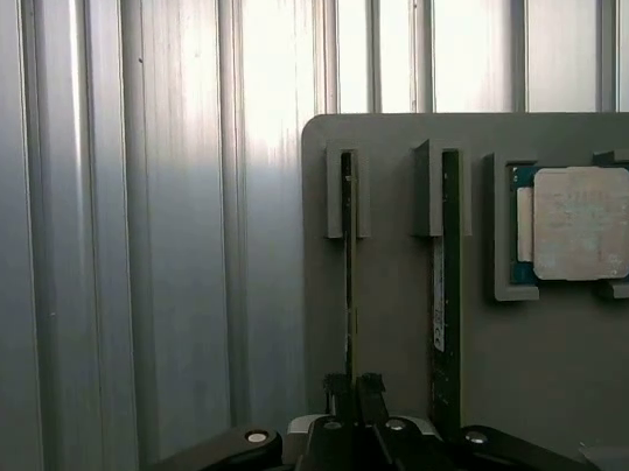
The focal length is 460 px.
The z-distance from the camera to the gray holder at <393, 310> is 0.184 meters.
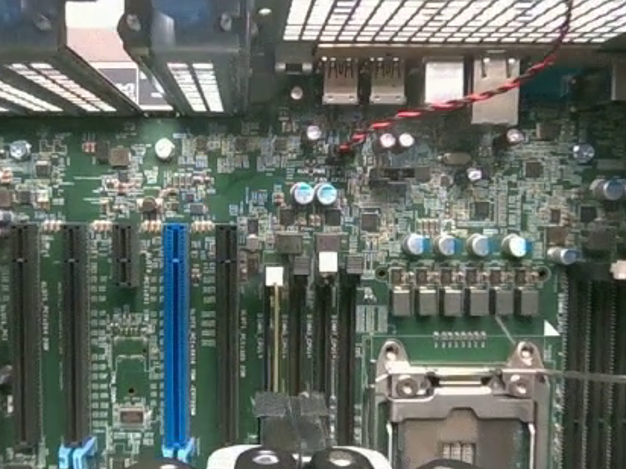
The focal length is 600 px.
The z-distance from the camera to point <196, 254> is 0.244 meters.
